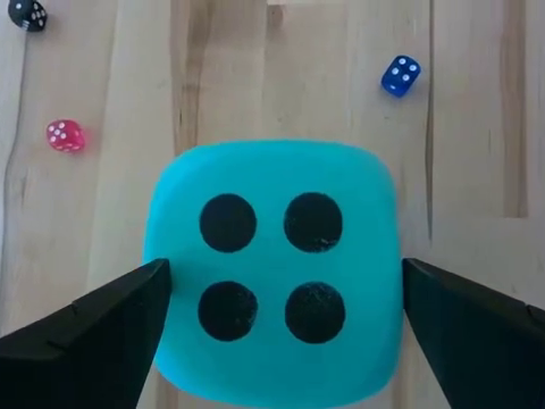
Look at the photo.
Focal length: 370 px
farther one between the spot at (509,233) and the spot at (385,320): The spot at (509,233).
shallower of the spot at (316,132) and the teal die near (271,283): The teal die near (271,283).
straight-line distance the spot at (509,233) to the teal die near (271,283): 133 millimeters.
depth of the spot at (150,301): 88 millimeters.
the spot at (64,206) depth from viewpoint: 196 millimeters.
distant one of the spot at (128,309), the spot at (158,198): The spot at (158,198).
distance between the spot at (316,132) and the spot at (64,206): 143 millimeters.
